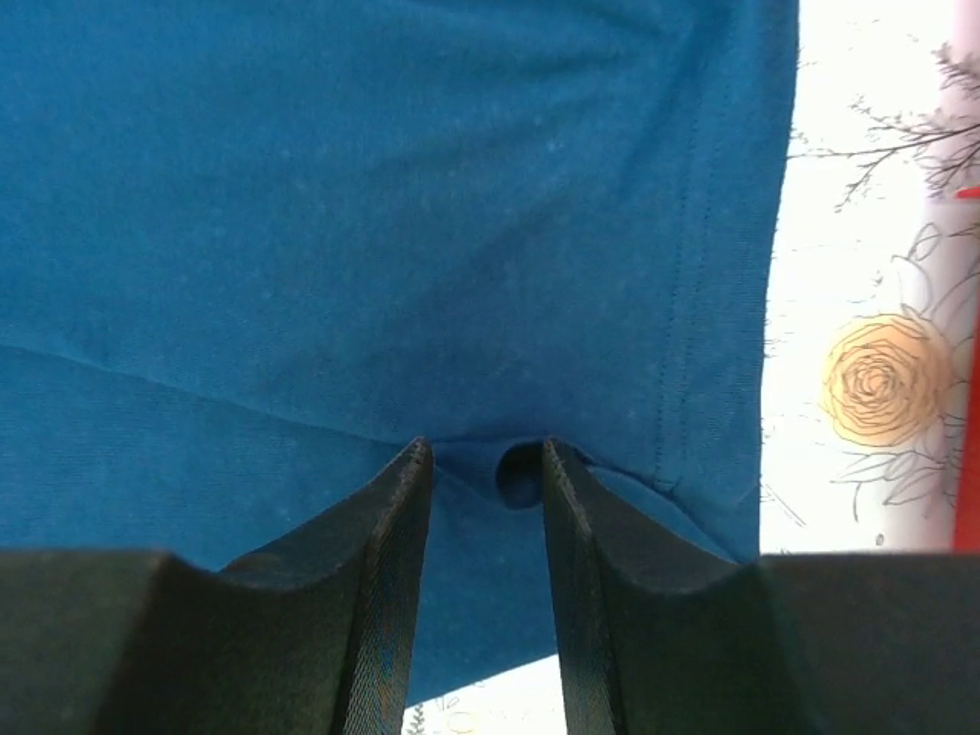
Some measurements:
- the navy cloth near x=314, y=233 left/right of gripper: Left
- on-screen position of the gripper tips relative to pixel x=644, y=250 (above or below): Below
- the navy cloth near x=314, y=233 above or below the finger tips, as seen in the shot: Above
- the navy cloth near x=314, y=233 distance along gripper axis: 5.6 cm
